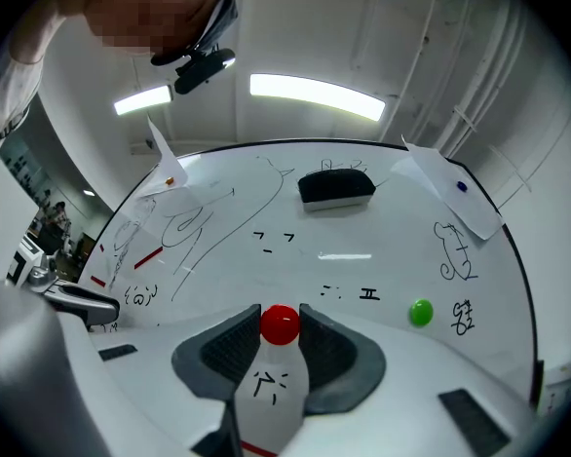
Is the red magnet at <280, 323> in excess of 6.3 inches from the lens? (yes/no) No.
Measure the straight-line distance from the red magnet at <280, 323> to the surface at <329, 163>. 12.4 inches.
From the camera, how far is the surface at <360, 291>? 5.9 inches.
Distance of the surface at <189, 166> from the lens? 16.2 inches.
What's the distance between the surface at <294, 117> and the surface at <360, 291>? 90.3 inches.
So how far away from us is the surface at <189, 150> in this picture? 94.0 inches.
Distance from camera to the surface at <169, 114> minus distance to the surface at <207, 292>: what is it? 67.2 inches.
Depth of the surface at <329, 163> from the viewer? 12.0 inches.
